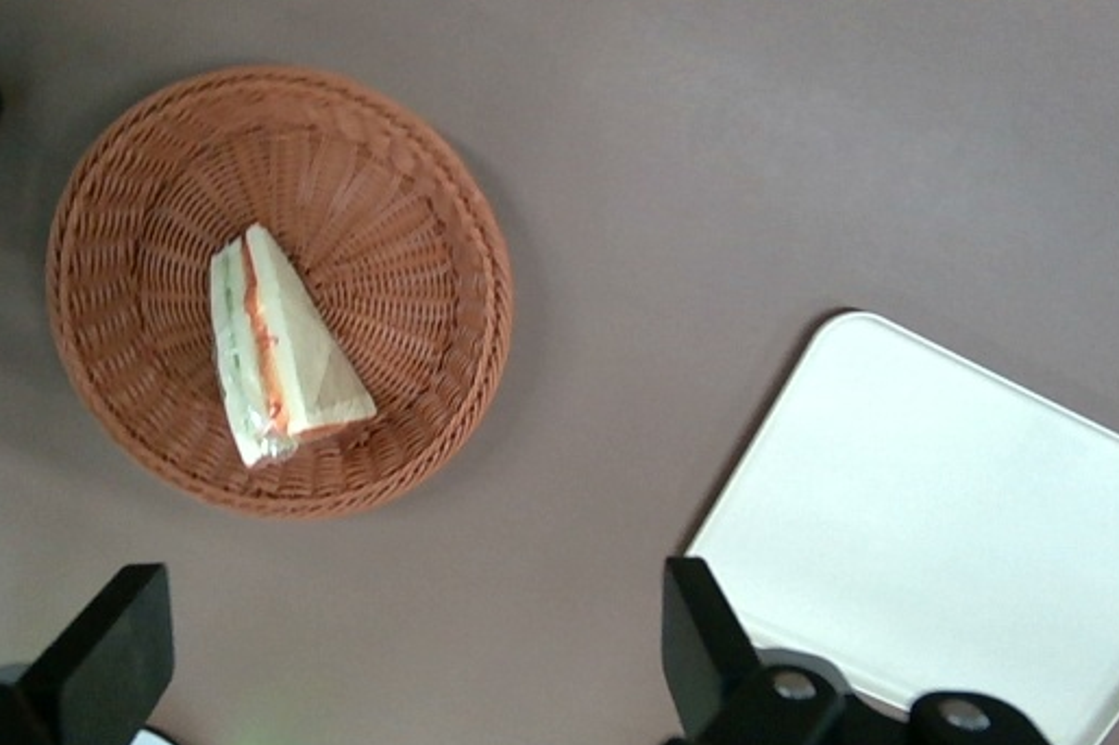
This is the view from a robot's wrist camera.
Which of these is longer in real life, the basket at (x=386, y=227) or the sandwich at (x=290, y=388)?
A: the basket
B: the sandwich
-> A
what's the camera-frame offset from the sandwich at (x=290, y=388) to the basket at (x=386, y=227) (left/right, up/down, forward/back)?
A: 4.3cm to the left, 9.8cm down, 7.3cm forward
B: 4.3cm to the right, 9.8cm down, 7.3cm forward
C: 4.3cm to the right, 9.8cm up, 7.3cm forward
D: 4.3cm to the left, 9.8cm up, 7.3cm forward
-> C
